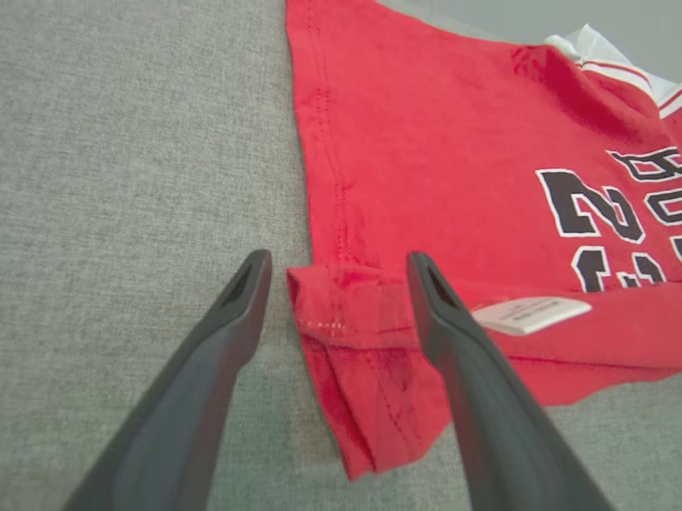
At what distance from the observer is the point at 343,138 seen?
164mm

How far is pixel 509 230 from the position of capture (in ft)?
0.59

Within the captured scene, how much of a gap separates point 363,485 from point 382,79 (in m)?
0.19

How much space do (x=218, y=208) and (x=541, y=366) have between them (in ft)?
0.49

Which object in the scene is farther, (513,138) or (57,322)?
(513,138)

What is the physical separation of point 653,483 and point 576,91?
23.5cm

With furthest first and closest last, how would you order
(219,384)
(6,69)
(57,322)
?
1. (6,69)
2. (57,322)
3. (219,384)

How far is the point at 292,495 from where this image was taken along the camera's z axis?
0.11m

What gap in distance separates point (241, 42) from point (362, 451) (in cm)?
18.9

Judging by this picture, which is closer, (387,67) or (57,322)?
(57,322)

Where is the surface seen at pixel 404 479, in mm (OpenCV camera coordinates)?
(22, 79, 123)

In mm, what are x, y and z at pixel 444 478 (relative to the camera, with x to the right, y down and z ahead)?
(38, 82, 128)

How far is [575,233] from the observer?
7.64 inches

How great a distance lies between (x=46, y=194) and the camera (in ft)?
0.37

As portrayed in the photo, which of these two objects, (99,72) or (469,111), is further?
(469,111)

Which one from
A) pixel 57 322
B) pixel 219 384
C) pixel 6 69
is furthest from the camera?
pixel 6 69

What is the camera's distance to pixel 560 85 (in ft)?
0.79

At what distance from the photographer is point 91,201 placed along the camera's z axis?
11.8 cm

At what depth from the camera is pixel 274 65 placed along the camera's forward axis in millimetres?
169

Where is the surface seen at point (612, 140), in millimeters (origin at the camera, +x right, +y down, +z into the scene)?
(195, -82, 246)

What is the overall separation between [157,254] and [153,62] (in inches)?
3.63

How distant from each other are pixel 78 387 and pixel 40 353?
0.02 metres

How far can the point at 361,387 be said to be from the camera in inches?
4.67
